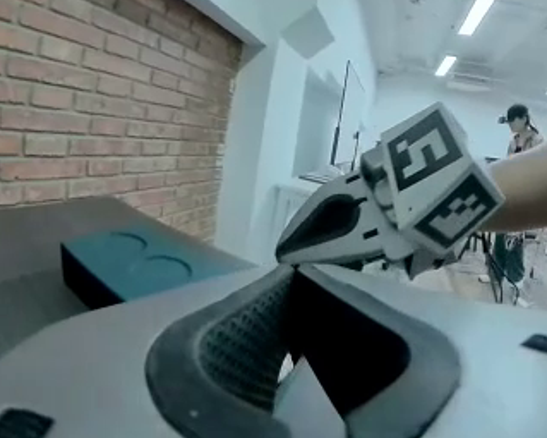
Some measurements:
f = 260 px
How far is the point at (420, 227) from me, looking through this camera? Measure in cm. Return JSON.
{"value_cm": 15.7}
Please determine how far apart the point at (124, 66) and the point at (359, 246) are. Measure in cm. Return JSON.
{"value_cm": 80.3}
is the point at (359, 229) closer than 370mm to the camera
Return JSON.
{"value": true}
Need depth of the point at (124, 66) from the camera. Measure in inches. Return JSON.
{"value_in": 24.4}
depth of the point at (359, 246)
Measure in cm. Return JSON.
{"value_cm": 20.8}
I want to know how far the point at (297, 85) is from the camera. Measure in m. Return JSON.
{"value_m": 1.295}
